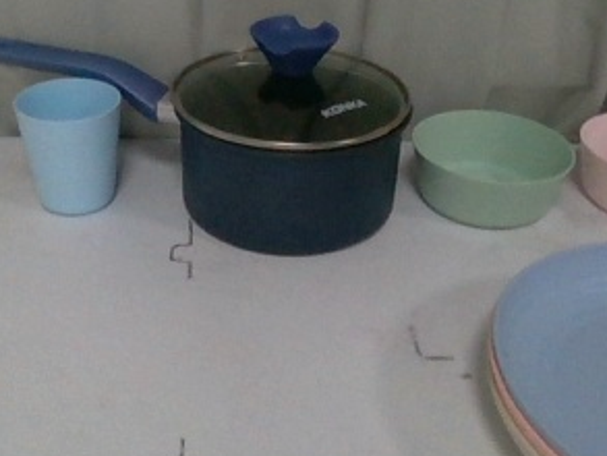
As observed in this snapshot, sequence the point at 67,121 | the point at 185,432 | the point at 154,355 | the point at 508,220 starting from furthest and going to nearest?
the point at 508,220, the point at 67,121, the point at 154,355, the point at 185,432

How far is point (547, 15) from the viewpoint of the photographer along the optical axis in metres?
0.661

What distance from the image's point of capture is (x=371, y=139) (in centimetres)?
53.6

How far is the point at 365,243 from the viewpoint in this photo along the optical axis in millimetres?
598

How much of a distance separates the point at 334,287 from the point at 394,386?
0.097 m

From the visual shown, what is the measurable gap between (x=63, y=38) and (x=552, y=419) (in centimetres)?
43.8

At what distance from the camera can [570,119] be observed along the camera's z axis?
2.347 feet

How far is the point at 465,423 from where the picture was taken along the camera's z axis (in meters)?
0.453

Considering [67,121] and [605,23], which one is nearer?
[67,121]

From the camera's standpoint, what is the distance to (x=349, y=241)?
1.911 feet

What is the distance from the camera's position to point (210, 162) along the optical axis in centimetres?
54.7

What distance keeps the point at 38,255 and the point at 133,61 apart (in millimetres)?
181

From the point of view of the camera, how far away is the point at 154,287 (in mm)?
540

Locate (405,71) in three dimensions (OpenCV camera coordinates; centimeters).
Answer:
(8.0, -12.6, 67.1)

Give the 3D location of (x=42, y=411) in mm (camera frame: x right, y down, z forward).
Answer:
(-142, 100, 440)

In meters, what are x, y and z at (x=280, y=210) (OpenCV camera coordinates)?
(-0.016, -0.012, 0.549)

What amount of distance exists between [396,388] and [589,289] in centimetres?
14.2

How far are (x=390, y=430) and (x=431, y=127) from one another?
0.293 metres

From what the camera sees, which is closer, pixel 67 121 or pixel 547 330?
pixel 547 330

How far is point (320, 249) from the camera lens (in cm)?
57.5

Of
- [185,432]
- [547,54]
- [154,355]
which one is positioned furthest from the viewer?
[547,54]

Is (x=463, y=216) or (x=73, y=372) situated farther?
(x=463, y=216)

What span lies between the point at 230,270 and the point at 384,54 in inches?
8.76
